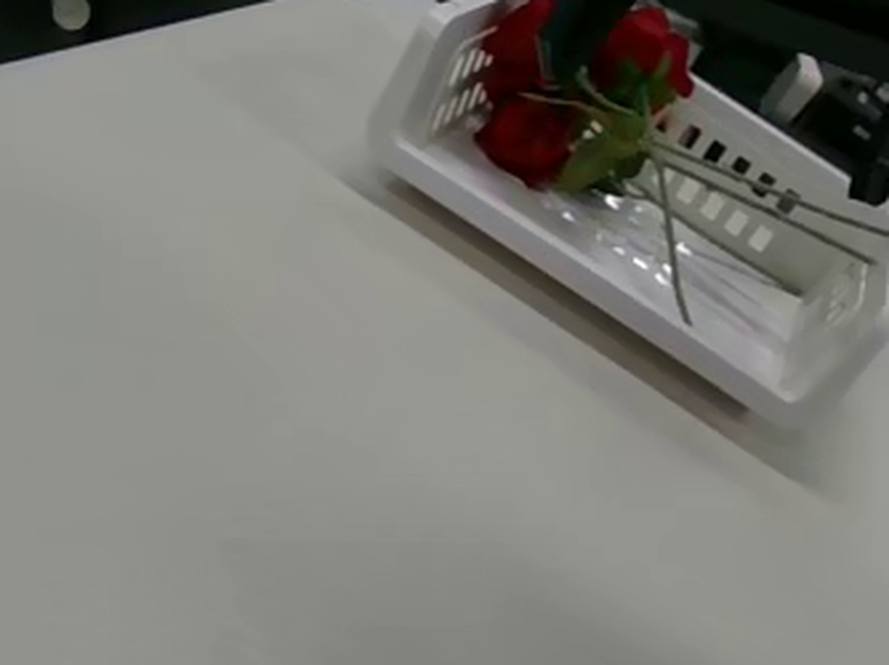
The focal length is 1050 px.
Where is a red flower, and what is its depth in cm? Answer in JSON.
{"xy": [533, 144], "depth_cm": 77.7}
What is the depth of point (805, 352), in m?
0.764
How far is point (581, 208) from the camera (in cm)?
82.6
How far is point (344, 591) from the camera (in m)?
0.450
